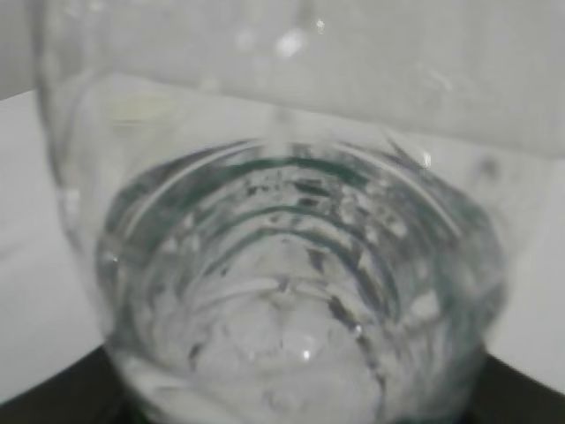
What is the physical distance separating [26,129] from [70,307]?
0.41 m

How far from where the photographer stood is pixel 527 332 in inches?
11.12

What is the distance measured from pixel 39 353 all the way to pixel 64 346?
0.051ft

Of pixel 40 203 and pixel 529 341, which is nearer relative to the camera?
pixel 529 341

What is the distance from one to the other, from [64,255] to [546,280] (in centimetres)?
38.6

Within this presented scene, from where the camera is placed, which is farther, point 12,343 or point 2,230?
point 2,230

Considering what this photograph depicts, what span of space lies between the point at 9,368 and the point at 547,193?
459mm

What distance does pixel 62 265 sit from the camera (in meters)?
0.36

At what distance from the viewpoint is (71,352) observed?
0.949ft

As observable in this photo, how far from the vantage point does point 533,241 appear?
14.02 inches

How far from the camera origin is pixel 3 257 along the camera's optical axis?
37.8cm

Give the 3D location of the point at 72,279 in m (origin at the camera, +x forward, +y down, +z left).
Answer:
(0.349, 0.067, 0.170)

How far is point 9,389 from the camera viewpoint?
26.8cm

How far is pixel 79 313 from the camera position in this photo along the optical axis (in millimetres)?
319

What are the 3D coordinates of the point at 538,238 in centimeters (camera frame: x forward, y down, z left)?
(35.9, 3.4, -20.8)

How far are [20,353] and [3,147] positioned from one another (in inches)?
15.05

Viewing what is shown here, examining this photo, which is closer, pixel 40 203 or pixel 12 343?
pixel 12 343

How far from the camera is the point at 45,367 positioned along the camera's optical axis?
11.05 inches

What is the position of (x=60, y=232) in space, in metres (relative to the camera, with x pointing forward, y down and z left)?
(0.404, 0.034, 0.208)

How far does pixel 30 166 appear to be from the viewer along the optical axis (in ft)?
1.72

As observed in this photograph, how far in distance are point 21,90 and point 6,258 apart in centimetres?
53.7
